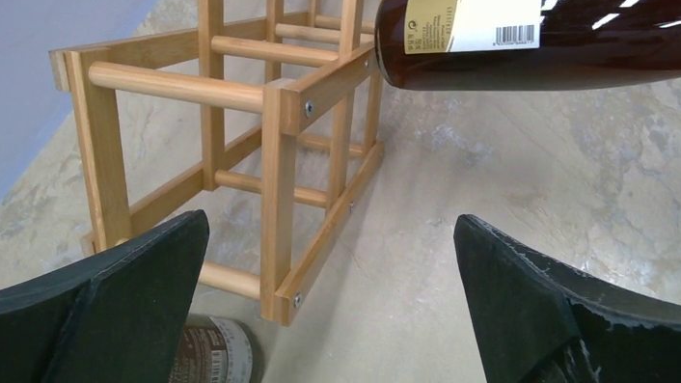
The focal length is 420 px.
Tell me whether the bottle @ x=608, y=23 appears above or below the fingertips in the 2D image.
above
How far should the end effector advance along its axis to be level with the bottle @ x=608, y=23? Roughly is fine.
about 4 inches
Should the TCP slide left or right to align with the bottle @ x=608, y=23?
right
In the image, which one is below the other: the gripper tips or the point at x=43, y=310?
the point at x=43, y=310
